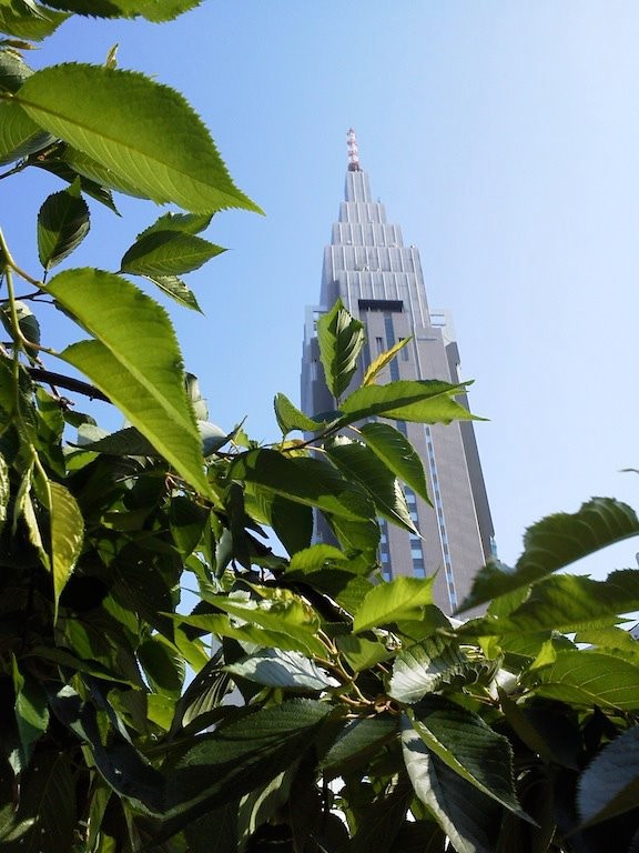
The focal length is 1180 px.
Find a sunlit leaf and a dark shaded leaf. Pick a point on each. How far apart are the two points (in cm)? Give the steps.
Sunlit leaf: at (134, 133), depth: about 49.8 cm
Dark shaded leaf: at (239, 760), depth: about 54.5 cm
Gap across the image: about 28.0 cm
Depth gap = 54.5 - 49.8 = 4.7 cm
Straight-line distance = sqrt(gap across the image^2 + depth gap^2) = sqrt(28.0^2 + 4.7^2) = 28.4 cm
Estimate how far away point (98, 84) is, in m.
0.49
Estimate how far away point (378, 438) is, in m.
0.76
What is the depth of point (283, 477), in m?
0.69
